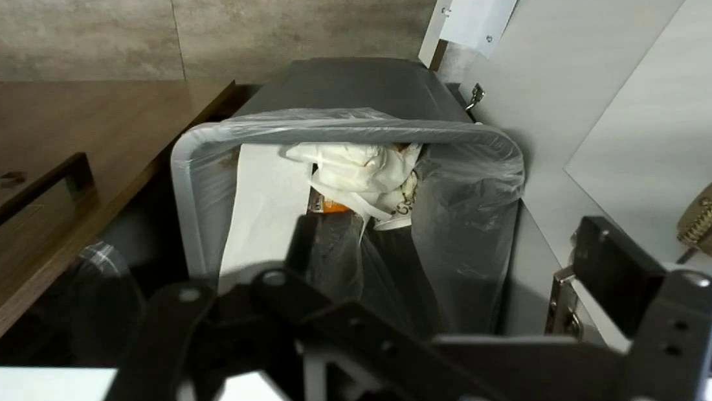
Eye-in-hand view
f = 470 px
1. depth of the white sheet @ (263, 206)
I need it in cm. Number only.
69.4
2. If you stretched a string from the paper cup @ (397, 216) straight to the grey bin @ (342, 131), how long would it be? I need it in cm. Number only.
29.9
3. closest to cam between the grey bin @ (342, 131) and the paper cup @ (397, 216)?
grey bin
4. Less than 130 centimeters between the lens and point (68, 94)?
Yep
